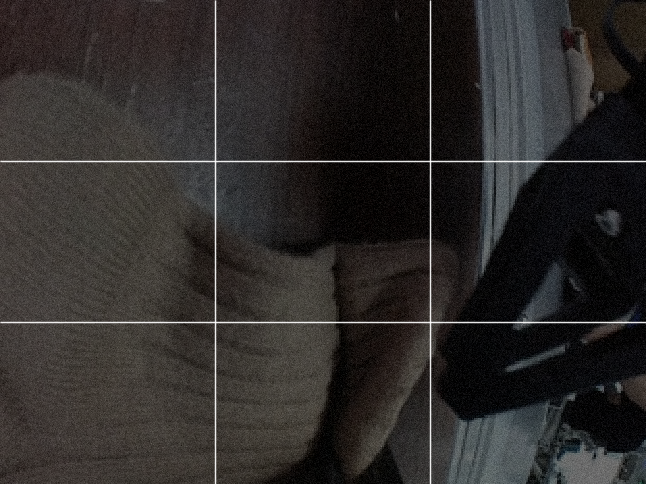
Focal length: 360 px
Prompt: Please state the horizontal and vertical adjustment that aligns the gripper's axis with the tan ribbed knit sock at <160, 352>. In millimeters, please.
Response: 32 left and 52 up

